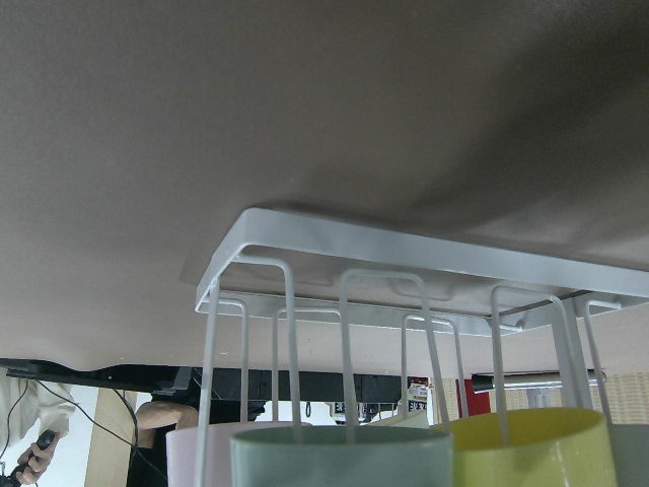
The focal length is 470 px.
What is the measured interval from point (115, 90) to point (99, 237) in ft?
0.36

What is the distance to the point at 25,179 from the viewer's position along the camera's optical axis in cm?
15.5

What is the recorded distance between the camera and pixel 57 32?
0.10 meters

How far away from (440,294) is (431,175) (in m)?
0.16

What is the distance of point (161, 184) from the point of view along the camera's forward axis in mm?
159

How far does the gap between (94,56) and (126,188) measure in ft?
0.22

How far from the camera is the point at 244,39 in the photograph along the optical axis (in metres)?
0.10

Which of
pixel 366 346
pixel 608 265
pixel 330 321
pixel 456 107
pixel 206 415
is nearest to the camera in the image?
pixel 456 107

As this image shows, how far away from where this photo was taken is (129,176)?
0.15 metres

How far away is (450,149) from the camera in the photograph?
137 mm

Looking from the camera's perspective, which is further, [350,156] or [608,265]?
[608,265]

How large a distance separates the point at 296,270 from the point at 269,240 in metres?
0.08

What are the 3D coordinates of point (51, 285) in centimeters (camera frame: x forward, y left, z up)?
(28.0, 16.3, -2.3)

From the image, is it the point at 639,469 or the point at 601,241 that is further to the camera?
the point at 601,241

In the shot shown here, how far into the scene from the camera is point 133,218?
0.612ft

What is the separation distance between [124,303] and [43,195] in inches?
6.78

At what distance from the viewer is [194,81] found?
0.11 m

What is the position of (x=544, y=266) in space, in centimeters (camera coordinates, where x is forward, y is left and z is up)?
(22.1, -10.3, -0.9)

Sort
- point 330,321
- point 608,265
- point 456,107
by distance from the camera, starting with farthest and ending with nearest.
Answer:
point 330,321 > point 608,265 > point 456,107

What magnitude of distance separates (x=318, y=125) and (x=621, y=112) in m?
0.08

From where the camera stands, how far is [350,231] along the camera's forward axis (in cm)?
18.6

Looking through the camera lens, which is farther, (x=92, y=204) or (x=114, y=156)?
(x=92, y=204)

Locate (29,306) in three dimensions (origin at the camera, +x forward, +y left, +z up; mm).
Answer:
(336, 211, -43)
